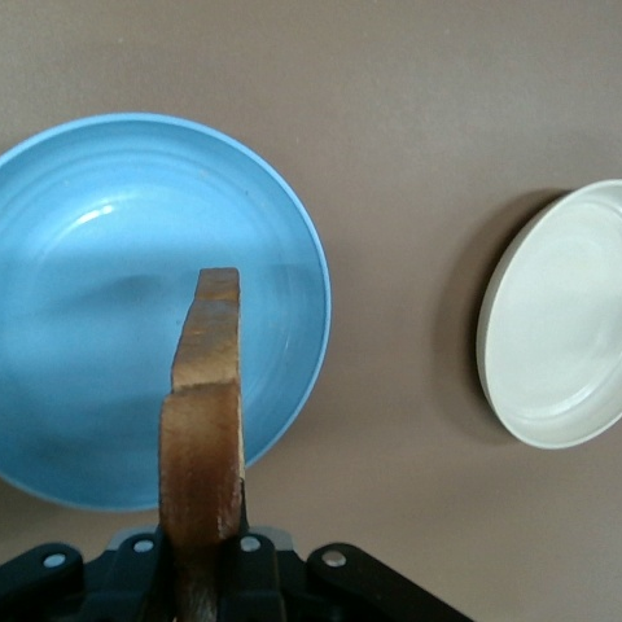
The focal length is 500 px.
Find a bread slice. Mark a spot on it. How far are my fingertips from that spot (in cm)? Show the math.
Where the fingertips would meet: pixel (208, 506), depth ~ 16.4 cm
Bread slice: pixel (206, 415), depth ~ 11.5 cm
Forward = object depth - fingertip depth = 11.5 - 16.4 = -4.9 cm
Right of the fingertips ~ 0.3 cm
Down from the fingertips ~ -4.0 cm
Straight-line distance = sqrt(forward**2 + right**2 + down**2) = sqrt((-4.9)**2 + 0.3**2 + (-4.0)**2) = 6.3 cm
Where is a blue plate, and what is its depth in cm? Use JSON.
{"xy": [16, 311], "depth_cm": 24.0}
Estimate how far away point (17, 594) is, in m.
0.10
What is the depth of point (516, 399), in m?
0.37
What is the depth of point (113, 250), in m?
0.25
